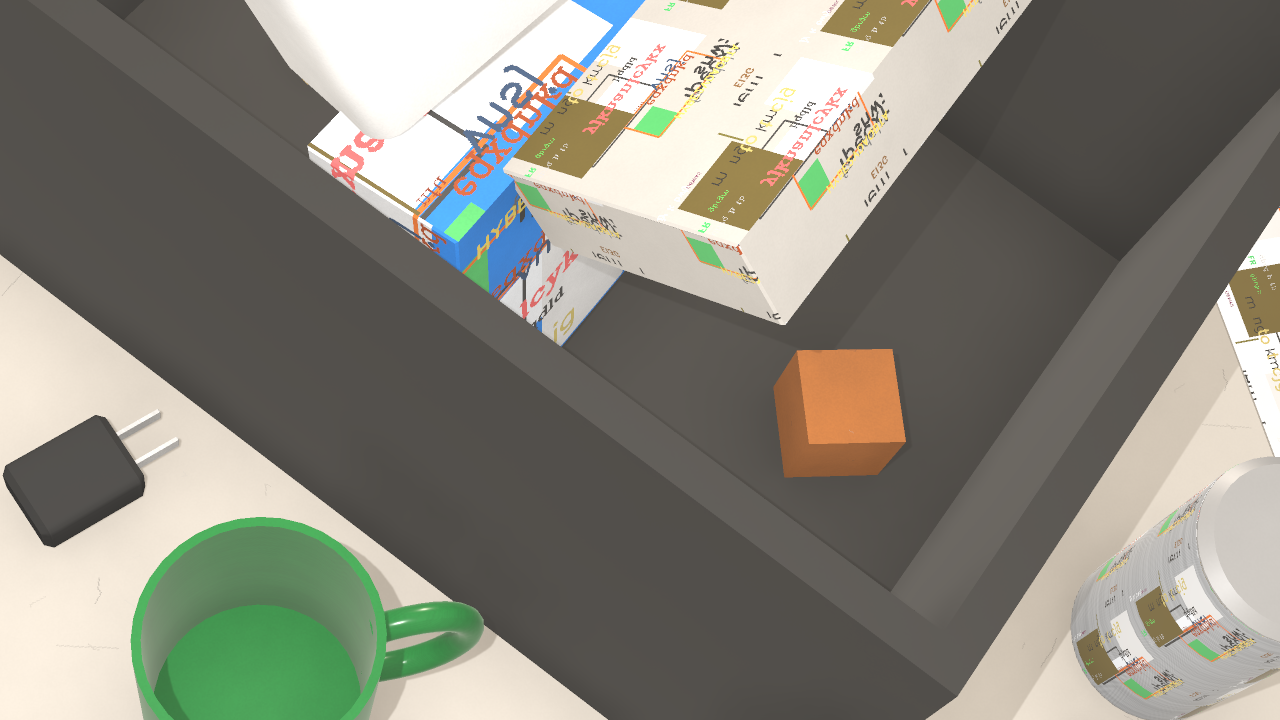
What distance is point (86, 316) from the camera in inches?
29.77

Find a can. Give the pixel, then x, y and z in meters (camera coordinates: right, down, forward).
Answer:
[1189, 602], at (0.185, 0.082, 0.686)

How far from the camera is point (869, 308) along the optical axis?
2.684 feet

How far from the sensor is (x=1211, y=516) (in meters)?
0.677

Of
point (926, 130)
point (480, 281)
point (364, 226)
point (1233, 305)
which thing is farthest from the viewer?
point (1233, 305)

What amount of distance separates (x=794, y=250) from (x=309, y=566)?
20.3 centimetres

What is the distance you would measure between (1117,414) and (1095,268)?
0.283m

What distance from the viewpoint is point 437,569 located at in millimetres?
727

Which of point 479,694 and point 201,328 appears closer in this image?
point 201,328

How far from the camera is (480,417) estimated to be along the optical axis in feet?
1.934

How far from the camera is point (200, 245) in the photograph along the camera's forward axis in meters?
0.624

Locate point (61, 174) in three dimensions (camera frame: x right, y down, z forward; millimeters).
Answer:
(-186, -59, 653)

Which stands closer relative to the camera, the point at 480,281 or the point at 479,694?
the point at 480,281

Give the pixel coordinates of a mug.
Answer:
(278,628)

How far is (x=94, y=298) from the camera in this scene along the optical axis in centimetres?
73.3

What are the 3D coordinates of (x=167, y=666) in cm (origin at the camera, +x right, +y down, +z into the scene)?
(-16.5, 10.7, 71.3)

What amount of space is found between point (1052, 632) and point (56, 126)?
0.412 meters

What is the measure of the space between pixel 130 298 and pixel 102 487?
68mm

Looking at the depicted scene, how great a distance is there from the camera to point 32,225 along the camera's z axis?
71.3 cm
